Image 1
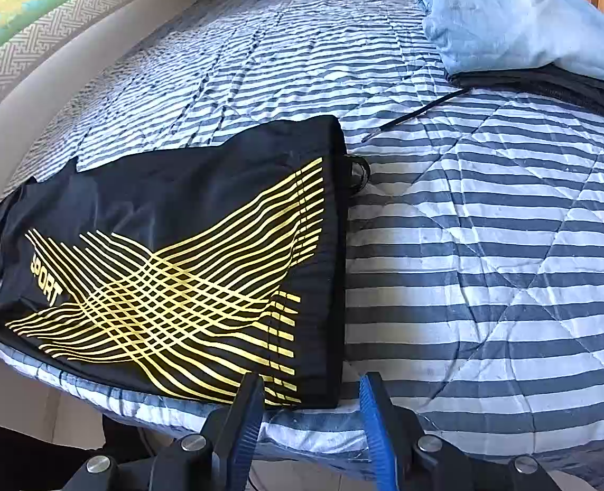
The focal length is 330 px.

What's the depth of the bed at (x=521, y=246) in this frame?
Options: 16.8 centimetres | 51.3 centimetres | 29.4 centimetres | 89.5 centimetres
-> 16.8 centimetres
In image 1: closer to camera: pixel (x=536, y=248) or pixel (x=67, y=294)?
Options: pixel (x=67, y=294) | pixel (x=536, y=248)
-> pixel (x=536, y=248)
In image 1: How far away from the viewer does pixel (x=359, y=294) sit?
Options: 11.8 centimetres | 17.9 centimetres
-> 17.9 centimetres
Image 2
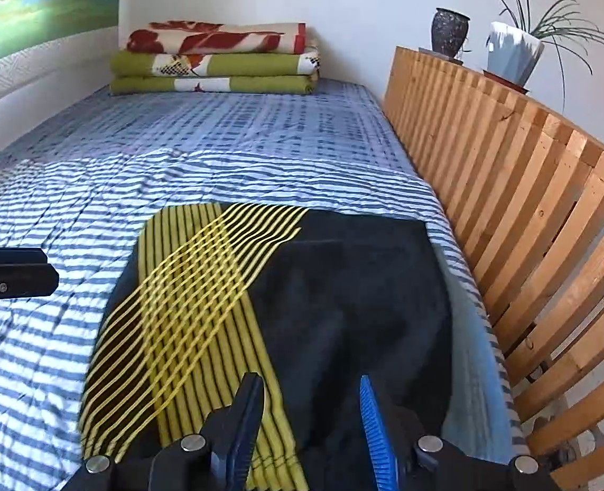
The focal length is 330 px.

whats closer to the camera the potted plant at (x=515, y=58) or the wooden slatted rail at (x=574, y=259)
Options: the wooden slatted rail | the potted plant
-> the wooden slatted rail
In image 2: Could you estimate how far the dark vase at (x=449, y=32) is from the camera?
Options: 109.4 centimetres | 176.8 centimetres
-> 109.4 centimetres
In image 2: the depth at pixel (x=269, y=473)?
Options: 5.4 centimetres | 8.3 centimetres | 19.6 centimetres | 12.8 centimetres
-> 12.8 centimetres
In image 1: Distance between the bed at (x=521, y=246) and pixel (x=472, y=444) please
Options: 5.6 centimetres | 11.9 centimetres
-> 11.9 centimetres
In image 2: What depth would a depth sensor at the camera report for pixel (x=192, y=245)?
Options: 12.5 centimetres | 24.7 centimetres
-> 24.7 centimetres
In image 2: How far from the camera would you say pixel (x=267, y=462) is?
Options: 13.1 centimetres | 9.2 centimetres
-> 13.1 centimetres
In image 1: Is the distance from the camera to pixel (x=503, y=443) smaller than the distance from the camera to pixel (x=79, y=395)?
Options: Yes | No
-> Yes
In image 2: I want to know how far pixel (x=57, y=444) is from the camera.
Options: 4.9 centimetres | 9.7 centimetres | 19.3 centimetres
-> 19.3 centimetres
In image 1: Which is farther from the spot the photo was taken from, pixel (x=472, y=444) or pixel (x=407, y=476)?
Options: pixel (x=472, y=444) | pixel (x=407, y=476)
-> pixel (x=472, y=444)
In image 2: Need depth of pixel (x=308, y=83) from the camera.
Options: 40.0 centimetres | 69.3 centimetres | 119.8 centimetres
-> 119.8 centimetres
